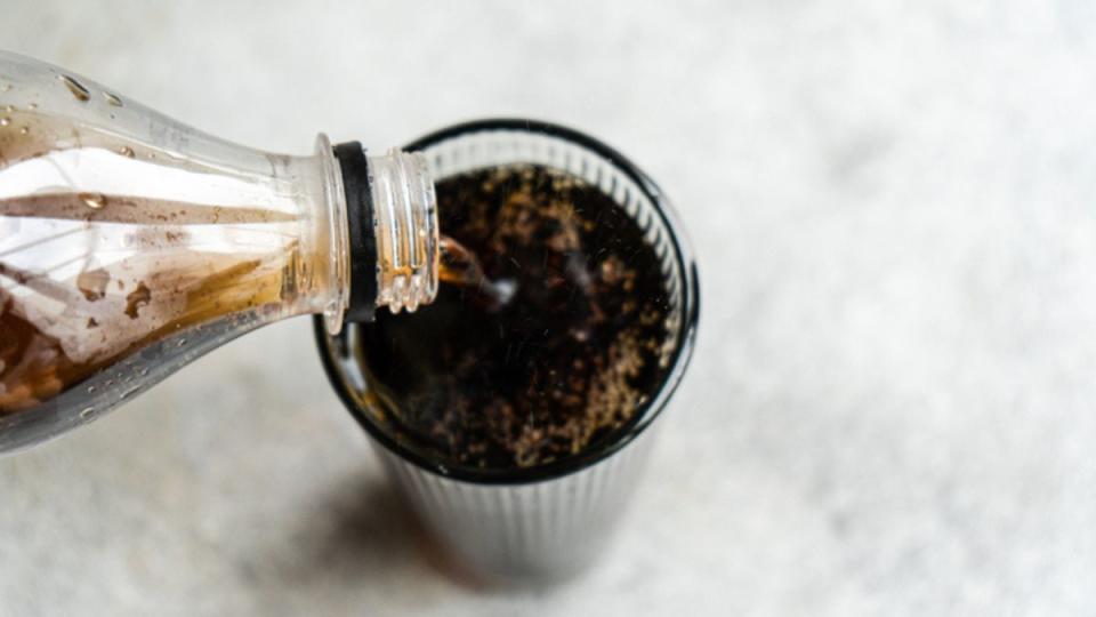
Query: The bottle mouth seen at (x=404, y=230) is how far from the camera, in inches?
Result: 13.9in
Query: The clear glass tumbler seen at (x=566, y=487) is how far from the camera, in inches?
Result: 15.3in
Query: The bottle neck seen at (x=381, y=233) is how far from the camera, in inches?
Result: 13.8in
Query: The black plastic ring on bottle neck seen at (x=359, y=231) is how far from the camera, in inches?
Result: 13.6in
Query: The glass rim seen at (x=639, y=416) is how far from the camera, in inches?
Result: 14.8in
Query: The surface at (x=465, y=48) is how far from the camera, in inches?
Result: 20.2in
